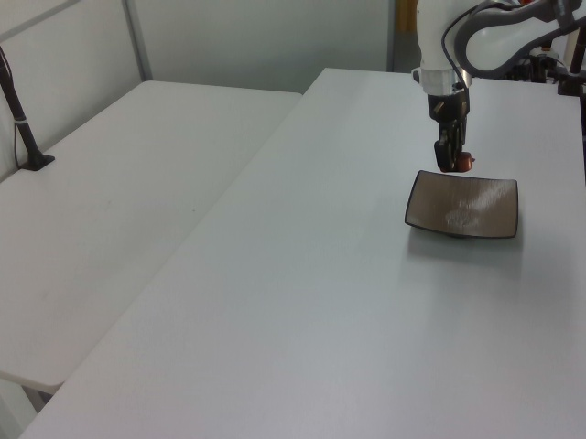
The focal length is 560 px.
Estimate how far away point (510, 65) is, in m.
0.875
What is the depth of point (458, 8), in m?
0.938
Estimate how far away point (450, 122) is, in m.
1.047
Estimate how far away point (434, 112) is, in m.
1.054
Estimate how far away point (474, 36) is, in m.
0.859
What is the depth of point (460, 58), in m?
0.896
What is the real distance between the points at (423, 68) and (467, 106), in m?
0.111
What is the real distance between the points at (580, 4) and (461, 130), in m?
0.333
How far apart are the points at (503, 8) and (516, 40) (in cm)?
8.1
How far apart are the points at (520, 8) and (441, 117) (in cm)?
22.2
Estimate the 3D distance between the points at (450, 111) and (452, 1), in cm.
19.5
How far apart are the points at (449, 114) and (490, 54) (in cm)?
19.0
